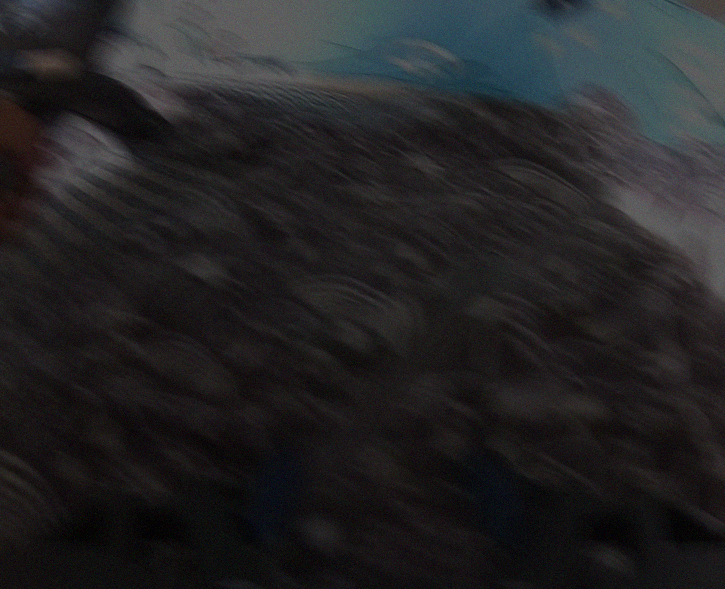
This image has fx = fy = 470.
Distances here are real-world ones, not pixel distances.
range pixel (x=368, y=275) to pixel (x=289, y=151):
13 cm
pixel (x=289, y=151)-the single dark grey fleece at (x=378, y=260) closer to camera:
the single dark grey fleece at (x=378, y=260)
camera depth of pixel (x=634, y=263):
23 cm
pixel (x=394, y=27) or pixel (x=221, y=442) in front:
pixel (x=221, y=442)
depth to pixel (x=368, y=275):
24 cm
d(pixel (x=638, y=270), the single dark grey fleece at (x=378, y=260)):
14 cm
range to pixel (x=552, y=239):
26 cm
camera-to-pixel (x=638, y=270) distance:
23 cm
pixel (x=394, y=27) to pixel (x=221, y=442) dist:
49 cm
